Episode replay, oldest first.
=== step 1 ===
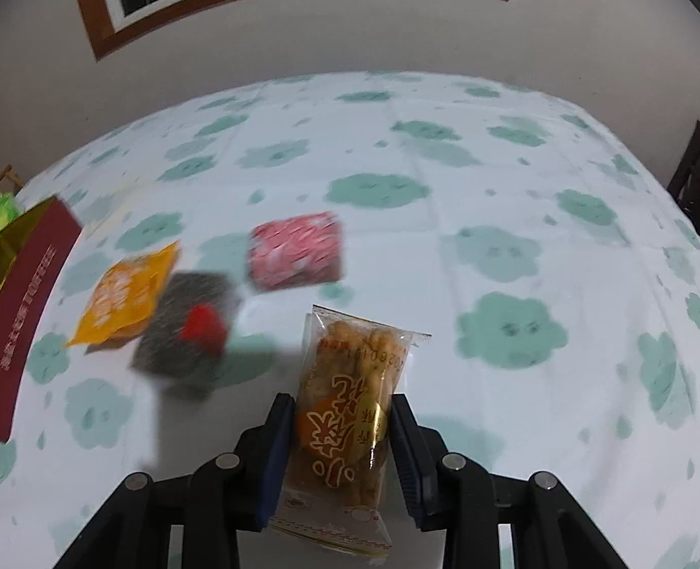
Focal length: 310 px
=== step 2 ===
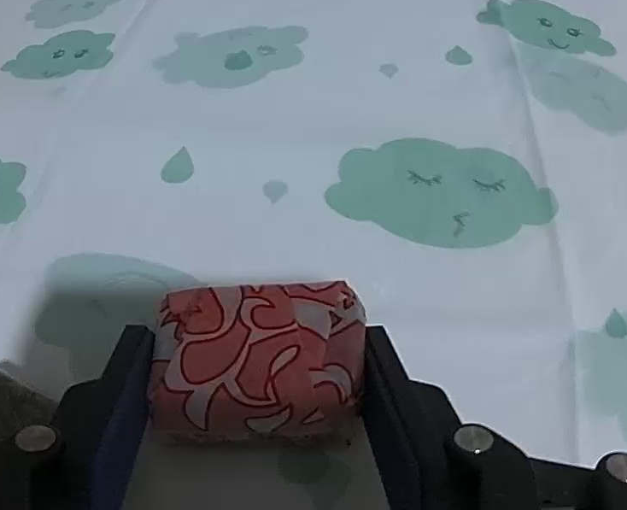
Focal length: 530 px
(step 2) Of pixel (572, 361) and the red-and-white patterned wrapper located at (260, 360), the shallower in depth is the red-and-white patterned wrapper located at (260, 360).
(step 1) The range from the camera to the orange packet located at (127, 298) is 145 mm.
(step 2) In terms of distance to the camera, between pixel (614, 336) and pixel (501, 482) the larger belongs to pixel (614, 336).
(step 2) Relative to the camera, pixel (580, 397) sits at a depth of 121 mm.
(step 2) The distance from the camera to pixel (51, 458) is 67 mm.
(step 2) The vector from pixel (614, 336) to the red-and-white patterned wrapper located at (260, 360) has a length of 99 mm.
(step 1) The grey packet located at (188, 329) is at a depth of 123 mm.
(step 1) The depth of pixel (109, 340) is 152 mm.
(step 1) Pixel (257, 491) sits 62 mm from the camera.
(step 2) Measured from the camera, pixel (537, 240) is 148 mm away.
